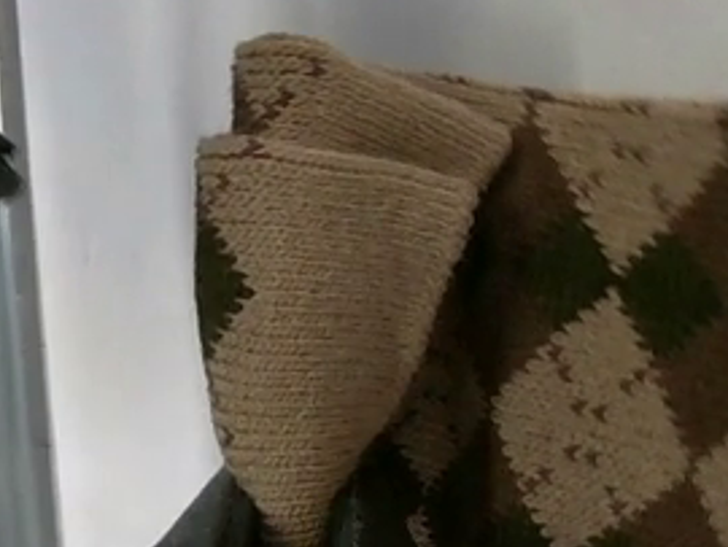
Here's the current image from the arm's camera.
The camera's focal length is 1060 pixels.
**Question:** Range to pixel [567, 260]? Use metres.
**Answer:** The depth is 0.134 metres.

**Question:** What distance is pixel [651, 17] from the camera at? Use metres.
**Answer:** About 0.138 metres.

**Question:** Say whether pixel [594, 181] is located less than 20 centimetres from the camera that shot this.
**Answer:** yes

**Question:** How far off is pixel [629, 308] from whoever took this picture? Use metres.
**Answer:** It's roughly 0.129 metres from the lens.

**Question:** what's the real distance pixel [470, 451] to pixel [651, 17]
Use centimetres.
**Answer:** I get 6.1 centimetres.

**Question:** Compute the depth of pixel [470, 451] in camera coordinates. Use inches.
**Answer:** That's 5.6 inches.

